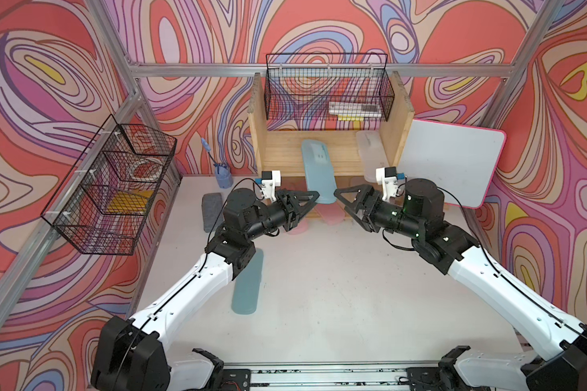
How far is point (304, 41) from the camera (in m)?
0.875
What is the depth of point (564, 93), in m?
0.756
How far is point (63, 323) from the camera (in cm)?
68.2
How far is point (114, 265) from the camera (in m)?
0.869
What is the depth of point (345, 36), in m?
0.875
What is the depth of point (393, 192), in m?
0.658
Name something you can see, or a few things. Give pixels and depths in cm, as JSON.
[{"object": "black wire basket on shelf", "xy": [328, 86], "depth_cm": 98.2}, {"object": "yellow item in side basket", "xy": [135, 201], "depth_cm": 72.6}, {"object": "blue pen cup", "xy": [224, 172], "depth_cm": 112.7}, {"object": "black wire basket on frame", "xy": [101, 208], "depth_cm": 75.1}, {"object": "silver box in basket", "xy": [345, 110], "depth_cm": 83.3}]
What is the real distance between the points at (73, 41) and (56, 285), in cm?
58.0
